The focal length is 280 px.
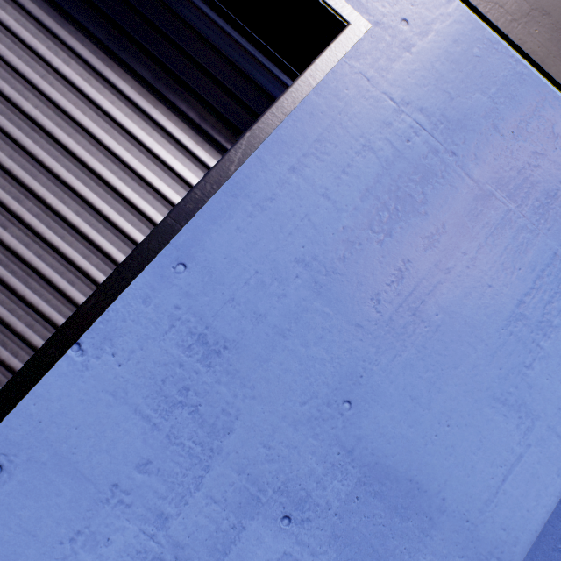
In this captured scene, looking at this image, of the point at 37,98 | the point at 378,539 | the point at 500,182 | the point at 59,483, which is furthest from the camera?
the point at 37,98

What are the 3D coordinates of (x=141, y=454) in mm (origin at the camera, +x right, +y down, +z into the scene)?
(-518, 649, 1046)

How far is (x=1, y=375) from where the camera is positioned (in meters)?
1.32

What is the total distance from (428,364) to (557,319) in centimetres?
66

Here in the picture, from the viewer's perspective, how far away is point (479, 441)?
1.18 metres

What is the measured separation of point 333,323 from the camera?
1.16 metres

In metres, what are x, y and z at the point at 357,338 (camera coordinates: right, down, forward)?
(0.32, 0.24, 1.16)

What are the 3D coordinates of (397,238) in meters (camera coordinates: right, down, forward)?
(0.51, -0.18, 1.22)

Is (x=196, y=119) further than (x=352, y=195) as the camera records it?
Yes

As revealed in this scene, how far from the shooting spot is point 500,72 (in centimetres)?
133

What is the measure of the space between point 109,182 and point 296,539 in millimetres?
1801

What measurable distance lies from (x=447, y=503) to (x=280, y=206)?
4.60ft

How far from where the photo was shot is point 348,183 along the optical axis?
121 centimetres

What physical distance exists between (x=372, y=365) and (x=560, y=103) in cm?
156

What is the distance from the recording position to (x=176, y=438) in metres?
1.06

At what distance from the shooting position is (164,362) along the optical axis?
42.5 inches

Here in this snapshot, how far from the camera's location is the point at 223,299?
1120 millimetres

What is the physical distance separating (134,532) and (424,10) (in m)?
2.52

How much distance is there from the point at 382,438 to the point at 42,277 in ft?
5.65

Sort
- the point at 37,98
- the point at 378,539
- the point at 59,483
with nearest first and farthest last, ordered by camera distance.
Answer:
the point at 59,483 < the point at 378,539 < the point at 37,98

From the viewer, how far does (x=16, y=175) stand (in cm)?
139

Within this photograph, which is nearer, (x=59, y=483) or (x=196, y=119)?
(x=59, y=483)

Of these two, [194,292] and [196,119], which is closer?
[194,292]
